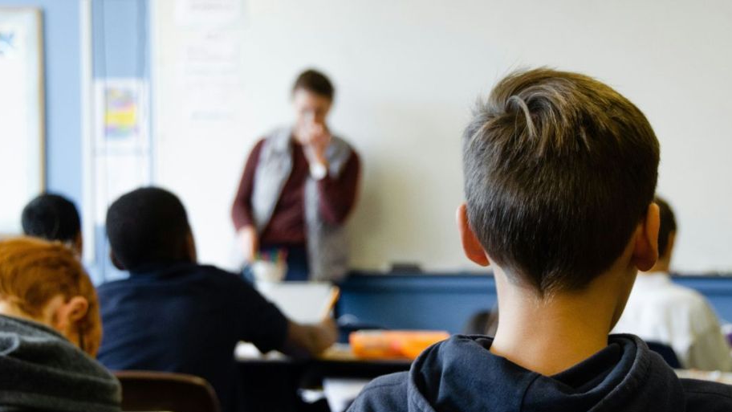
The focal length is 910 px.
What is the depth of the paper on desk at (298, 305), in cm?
335.9
